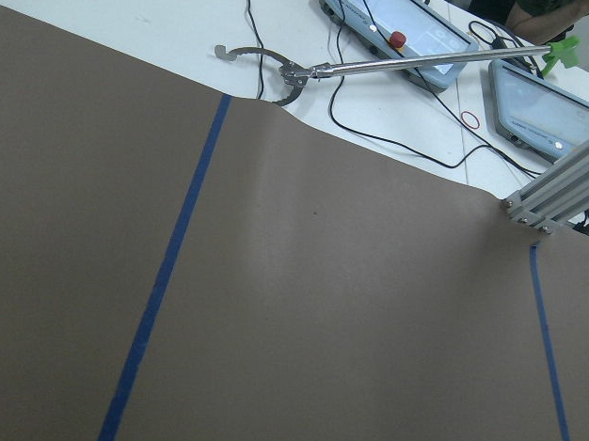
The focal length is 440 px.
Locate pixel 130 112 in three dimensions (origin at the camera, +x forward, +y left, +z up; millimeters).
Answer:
(422, 158, 104)

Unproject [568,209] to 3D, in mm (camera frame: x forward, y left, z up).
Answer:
(508, -320, 13)

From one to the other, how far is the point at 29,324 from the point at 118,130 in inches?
7.46

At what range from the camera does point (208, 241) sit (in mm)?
383

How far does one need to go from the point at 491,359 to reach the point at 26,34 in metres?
0.553

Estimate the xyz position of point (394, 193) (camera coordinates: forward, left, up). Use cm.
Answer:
(49.6, -11.4, 3.1)

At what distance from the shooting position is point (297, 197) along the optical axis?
1.452 feet

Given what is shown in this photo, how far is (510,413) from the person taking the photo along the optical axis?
1.320 ft

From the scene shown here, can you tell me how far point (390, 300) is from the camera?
41.9cm

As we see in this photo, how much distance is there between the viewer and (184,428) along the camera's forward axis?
0.303m

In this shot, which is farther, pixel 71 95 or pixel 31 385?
pixel 71 95

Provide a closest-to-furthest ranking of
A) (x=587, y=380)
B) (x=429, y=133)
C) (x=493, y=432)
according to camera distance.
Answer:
(x=493, y=432)
(x=587, y=380)
(x=429, y=133)

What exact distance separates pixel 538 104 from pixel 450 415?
74.2 cm

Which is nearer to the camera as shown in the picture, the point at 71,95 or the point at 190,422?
the point at 190,422

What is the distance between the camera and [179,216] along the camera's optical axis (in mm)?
385

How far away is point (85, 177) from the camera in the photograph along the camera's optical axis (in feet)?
1.219

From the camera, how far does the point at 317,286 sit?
39.9 centimetres

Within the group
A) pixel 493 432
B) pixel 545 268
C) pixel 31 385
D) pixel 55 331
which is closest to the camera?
pixel 31 385

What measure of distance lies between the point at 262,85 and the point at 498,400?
50.9 centimetres

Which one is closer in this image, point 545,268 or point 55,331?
point 55,331

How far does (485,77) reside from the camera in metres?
0.921

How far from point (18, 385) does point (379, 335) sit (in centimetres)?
28.0

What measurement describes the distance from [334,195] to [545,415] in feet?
0.968
